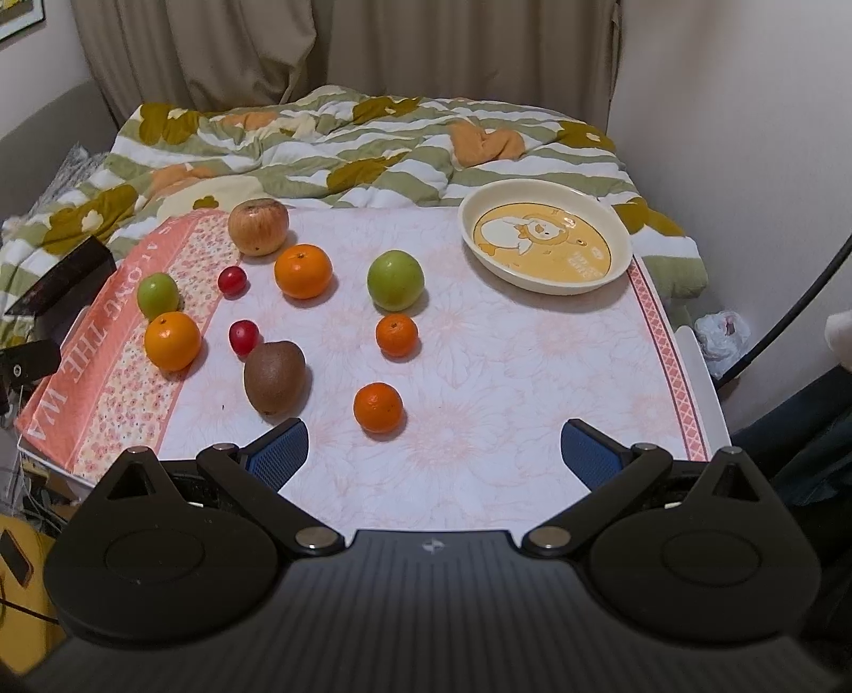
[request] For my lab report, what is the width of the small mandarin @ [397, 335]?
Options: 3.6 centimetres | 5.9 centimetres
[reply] 3.6 centimetres
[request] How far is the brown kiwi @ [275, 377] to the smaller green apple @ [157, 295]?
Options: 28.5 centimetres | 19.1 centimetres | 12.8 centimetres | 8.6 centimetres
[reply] 19.1 centimetres
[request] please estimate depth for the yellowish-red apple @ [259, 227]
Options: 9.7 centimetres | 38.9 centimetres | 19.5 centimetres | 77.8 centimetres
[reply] 38.9 centimetres
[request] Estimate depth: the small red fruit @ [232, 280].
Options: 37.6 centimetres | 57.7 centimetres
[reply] 37.6 centimetres
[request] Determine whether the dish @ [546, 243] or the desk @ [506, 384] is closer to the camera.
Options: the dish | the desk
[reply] the desk
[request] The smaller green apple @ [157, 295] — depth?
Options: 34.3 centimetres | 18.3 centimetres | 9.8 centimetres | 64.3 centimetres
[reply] 34.3 centimetres
